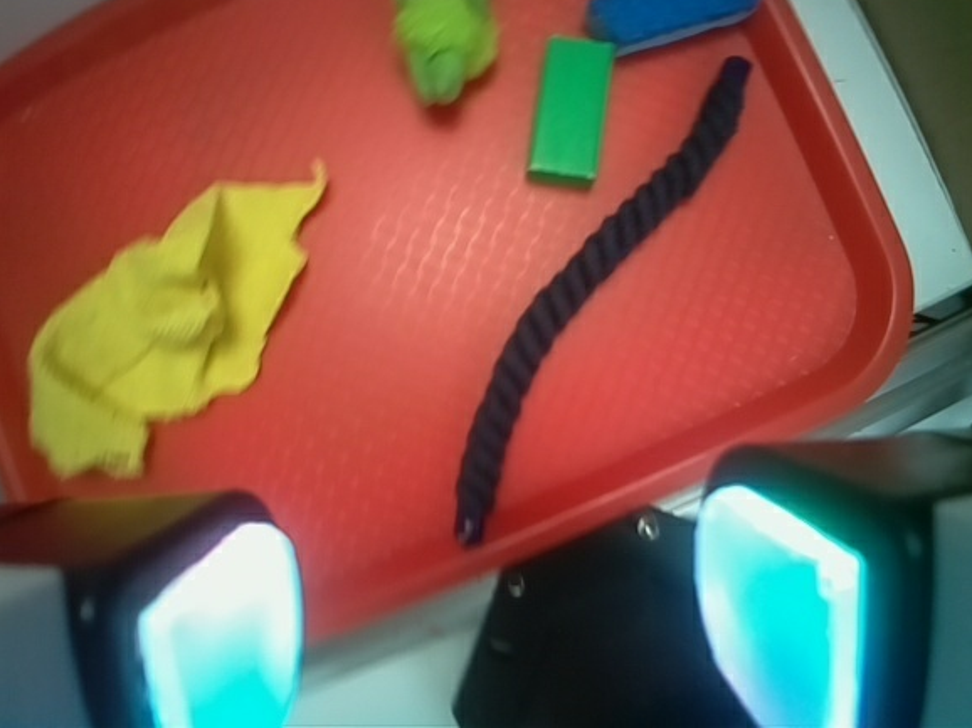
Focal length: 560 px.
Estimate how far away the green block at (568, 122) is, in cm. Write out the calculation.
Physical size ≈ 6.3 cm
Edges: (560, 184), (581, 40)
Size in pixels = sqrt((581 - 560)^2 + (184 - 40)^2) = 146 px
Depth = focal length * physical size / size in pixels = 560 * 6.3 / 146 = 24.2 cm
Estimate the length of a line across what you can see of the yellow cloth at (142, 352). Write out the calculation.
Physical size ≈ 14.8 cm
Edges: (33, 441), (298, 226)
Size in pixels = sqrt((298 - 33)^2 + (441 - 226)^2) = 341 px
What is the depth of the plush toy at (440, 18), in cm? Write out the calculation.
Physical size ≈ 3.9 cm
Edges: (396, 24), (491, 13)
Size in pixels = sqrt((491 - 396)^2 + (24 - 13)^2) = 96 px
Depth = focal length * physical size / size in pixels = 560 * 3.9 / 96 = 22.8 cm
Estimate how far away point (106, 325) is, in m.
0.23
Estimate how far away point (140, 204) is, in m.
0.24
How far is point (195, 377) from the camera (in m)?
0.23
